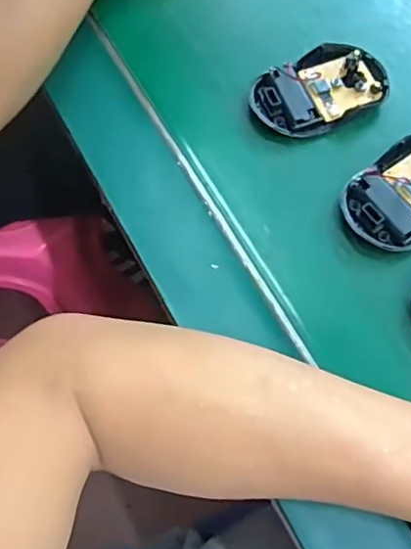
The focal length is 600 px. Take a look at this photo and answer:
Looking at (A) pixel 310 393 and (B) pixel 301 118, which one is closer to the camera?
(A) pixel 310 393

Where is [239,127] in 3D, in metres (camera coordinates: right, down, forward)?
(0.023, -0.102, 0.408)

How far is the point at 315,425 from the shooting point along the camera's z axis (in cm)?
27.4

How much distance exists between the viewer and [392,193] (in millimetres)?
361

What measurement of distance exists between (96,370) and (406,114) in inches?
10.81

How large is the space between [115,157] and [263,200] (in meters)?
0.103

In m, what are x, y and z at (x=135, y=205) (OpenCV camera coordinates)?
(-0.044, -0.044, 0.379)

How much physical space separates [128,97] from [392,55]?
19.2cm

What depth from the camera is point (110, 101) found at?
40.7cm

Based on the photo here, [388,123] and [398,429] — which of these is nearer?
[398,429]

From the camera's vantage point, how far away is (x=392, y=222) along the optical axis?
35.5cm

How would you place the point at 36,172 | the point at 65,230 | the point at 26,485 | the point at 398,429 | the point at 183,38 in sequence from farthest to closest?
the point at 65,230
the point at 36,172
the point at 183,38
the point at 398,429
the point at 26,485

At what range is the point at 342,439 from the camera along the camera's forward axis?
0.272 metres

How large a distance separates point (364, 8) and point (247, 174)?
163mm

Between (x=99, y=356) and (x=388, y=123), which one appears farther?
(x=388, y=123)

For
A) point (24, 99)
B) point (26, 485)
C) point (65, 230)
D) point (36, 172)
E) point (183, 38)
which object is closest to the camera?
point (26, 485)

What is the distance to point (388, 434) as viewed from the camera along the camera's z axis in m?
0.269

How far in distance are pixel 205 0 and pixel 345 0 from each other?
0.107 m

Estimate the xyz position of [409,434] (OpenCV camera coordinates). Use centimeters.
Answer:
(9.1, 7.2, 26.9)

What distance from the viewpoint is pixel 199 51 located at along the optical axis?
1.400 ft

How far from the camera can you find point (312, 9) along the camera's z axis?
0.436 meters

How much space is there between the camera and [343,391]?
0.936 ft
